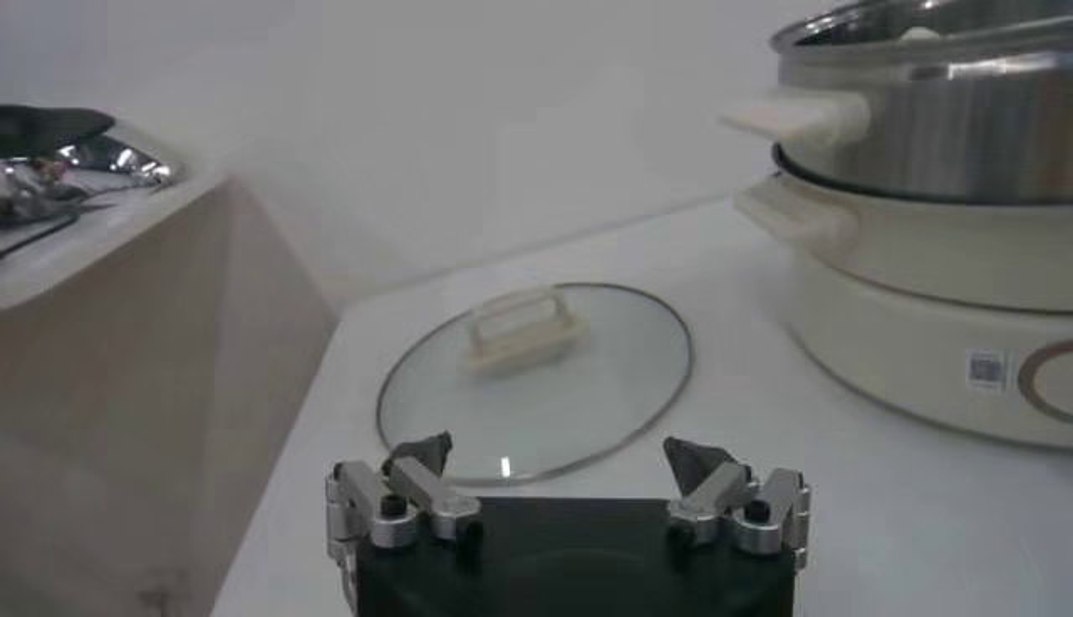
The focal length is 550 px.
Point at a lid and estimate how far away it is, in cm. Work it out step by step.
Pixel: (554, 371)
Edges: (377, 426), (689, 341)
Size in the image = sqrt((689 - 377)^2 + (426 - 341)^2) = 323 px
Actual size ≈ 27.3 cm
Depth = focal length * actual size / size in the image = 550 * 27.3 / 323 = 46.5 cm
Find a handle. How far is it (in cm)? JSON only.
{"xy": [817, 118], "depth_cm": 27.4}
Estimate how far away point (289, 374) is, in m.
0.774
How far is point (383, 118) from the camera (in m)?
0.633
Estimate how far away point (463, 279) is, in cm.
69.7
